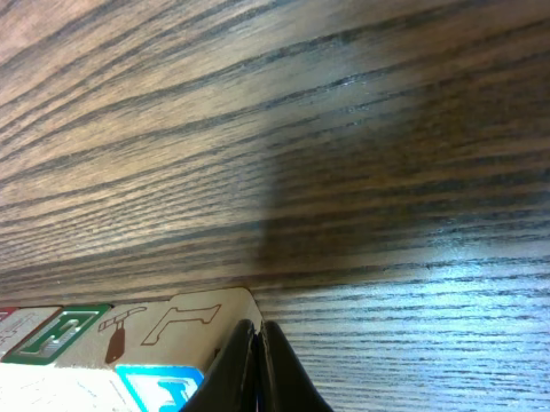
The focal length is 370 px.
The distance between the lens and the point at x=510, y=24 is 6.4 cm.
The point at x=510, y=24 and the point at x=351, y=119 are 3.1 cm apart.
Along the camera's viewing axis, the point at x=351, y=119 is 7.9 cm out.
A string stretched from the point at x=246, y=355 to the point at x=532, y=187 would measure 6.5 cm.
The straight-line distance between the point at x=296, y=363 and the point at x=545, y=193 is 5.8 cm.
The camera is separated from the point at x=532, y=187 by 7.4 cm.
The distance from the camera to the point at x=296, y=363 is 6.9 cm.
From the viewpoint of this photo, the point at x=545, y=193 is 7.4 cm away.
